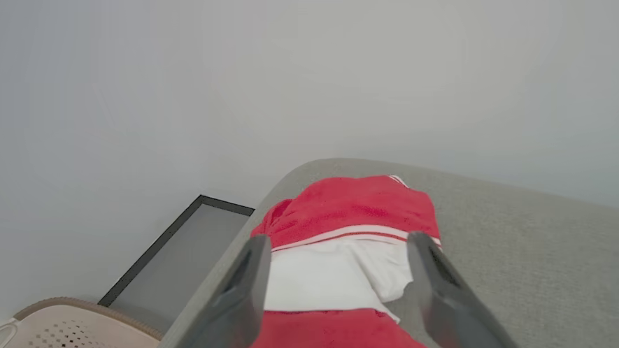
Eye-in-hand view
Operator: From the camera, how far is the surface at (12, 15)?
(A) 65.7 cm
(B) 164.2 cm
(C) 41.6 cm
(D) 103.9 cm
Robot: (C) 41.6 cm
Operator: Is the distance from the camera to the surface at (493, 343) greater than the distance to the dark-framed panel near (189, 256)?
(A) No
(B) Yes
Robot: (A) No
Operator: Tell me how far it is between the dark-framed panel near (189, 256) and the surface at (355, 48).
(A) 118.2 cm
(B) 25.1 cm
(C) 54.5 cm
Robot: (C) 54.5 cm
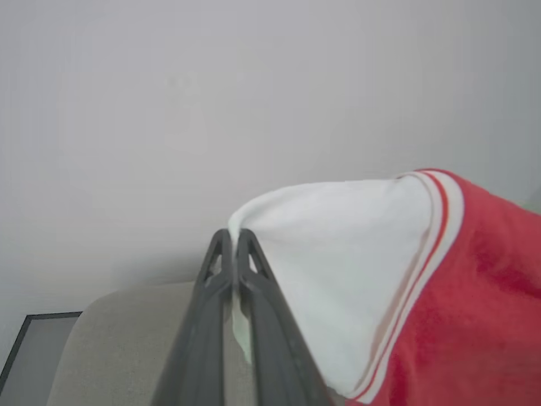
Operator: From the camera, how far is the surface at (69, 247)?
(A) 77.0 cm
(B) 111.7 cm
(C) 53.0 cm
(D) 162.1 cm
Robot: (C) 53.0 cm
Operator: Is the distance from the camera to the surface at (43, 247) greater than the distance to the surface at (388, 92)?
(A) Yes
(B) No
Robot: (A) Yes
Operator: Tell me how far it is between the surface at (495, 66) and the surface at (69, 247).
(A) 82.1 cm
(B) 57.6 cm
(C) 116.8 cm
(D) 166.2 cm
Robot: (A) 82.1 cm
